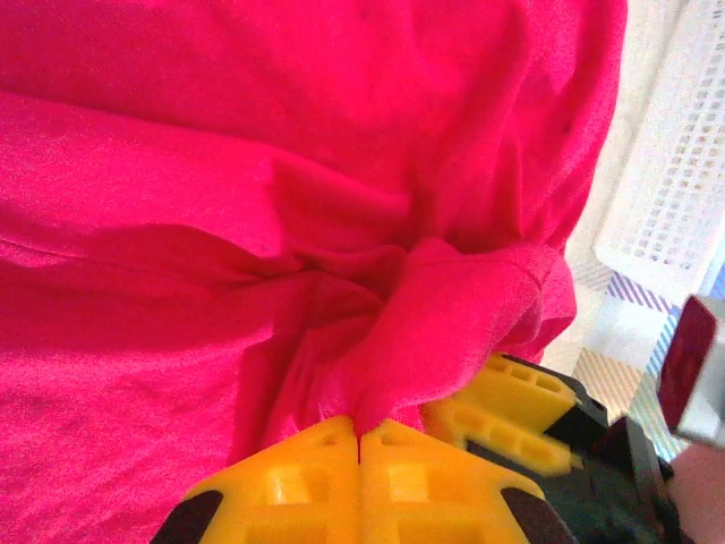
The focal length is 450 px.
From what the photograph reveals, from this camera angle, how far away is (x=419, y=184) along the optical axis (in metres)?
0.20

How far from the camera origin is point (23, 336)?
0.11 metres

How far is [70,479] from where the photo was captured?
0.444 feet

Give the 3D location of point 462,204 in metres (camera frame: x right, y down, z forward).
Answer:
(0.051, -0.033, 0.213)

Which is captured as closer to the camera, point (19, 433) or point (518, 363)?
point (19, 433)

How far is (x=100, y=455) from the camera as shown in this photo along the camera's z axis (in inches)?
5.50

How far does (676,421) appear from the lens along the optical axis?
143 millimetres

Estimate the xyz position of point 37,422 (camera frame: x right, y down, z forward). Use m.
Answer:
(-0.090, 0.042, 0.124)

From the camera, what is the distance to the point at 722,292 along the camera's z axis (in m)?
0.59

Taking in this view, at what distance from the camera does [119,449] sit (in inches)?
5.68

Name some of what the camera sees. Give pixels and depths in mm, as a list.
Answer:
- basket (679,159): 426 mm

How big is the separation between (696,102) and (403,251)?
1.326 feet

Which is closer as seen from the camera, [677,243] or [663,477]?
[663,477]

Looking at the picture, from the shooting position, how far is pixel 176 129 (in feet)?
0.40

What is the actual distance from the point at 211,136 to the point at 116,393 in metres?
0.08

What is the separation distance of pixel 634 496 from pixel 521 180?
150mm

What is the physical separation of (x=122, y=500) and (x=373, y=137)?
0.16 m

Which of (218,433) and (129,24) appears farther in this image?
(218,433)
